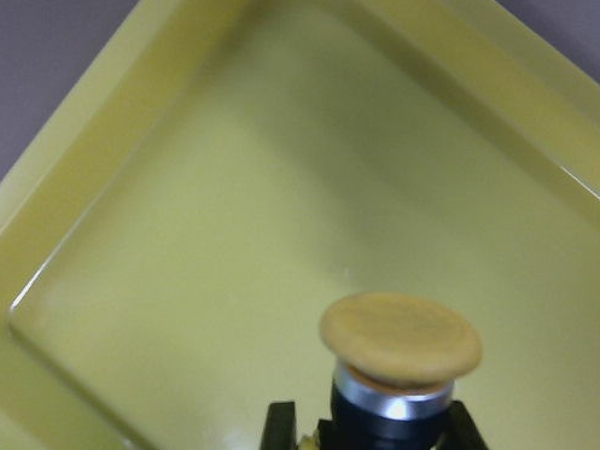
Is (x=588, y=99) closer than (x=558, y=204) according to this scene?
Yes

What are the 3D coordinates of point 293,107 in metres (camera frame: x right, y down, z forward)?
(-0.003, -0.052, 0.250)

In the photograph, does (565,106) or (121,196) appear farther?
(121,196)

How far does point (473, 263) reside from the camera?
0.805 ft

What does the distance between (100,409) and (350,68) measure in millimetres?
191

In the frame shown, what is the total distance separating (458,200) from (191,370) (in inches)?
5.60

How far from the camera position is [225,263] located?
0.833 feet

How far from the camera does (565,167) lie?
0.24 meters

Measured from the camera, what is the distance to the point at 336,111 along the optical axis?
24.9 cm

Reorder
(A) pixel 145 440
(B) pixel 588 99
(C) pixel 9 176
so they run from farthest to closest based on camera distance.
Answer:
(A) pixel 145 440 > (C) pixel 9 176 > (B) pixel 588 99

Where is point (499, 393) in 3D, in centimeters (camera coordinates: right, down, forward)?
(8.9, 7.5, 24.6)

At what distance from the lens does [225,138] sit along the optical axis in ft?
0.83

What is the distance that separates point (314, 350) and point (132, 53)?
0.488 feet

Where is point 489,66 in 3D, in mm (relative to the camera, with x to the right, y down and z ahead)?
(79, -66, 231)

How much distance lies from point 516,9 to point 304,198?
0.12 meters

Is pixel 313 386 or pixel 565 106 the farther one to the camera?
pixel 313 386

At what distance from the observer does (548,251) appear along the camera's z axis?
0.24m

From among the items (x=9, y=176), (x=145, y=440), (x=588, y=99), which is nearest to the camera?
(x=588, y=99)

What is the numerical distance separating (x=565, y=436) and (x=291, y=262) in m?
0.14

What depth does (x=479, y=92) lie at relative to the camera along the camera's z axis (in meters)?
0.24

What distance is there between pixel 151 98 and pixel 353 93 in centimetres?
8.9

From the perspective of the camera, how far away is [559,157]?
0.24m

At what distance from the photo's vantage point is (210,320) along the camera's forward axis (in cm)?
25.5
